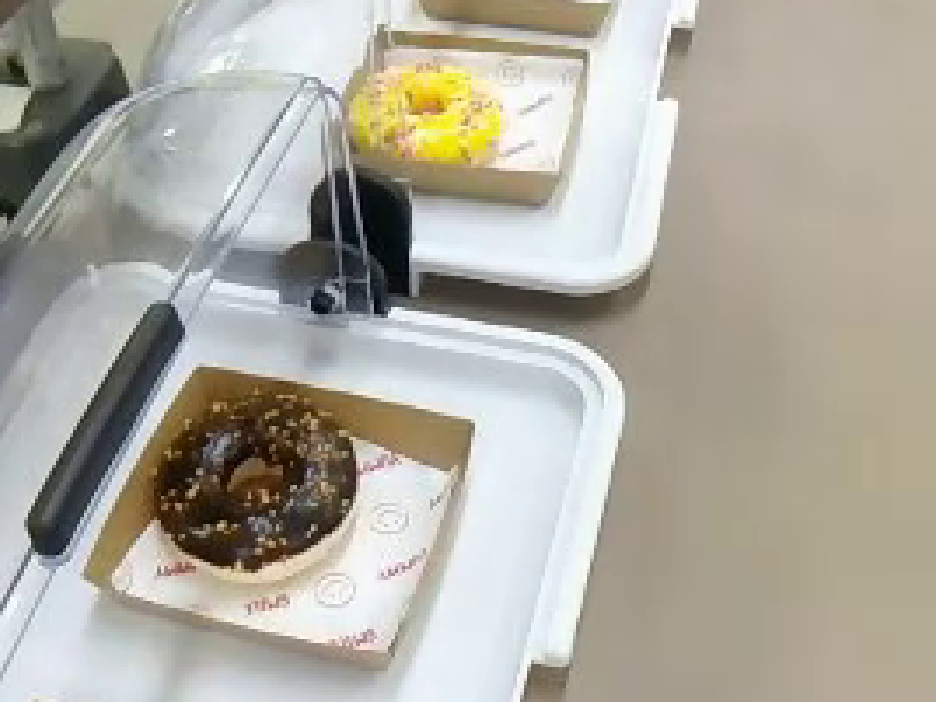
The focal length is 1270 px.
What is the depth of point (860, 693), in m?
0.535
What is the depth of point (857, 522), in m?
0.596
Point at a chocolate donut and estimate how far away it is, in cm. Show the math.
Location: (256, 483)
Edge pixels: (155, 483), (354, 483)
Size in the image = 354 - 155 = 199 px
True size ≈ 9.1 cm
Depth = focal length · true size / size in the image = 1270 · 9.1 / 199 = 58.1 cm
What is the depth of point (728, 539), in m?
0.585
